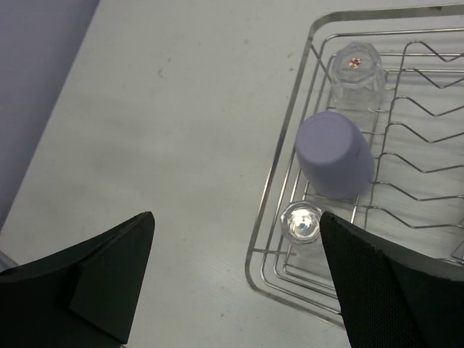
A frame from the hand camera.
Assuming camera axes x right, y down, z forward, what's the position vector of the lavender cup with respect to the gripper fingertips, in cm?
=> (8.7, -3.4, 9.8)
